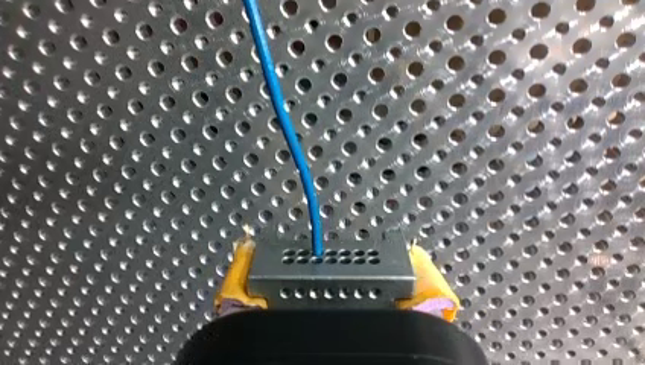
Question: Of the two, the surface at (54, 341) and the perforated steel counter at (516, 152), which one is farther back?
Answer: The surface at (54, 341)

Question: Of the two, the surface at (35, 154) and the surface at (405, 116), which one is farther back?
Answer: The surface at (35, 154)

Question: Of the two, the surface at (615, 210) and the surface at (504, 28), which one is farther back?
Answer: The surface at (615, 210)

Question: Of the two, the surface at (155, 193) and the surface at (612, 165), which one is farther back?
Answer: The surface at (155, 193)

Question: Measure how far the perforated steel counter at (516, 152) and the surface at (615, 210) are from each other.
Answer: About 6.9 centimetres

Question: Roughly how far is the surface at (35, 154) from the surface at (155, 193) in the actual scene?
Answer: About 8.1 centimetres

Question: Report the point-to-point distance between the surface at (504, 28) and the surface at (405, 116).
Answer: About 6.4 centimetres

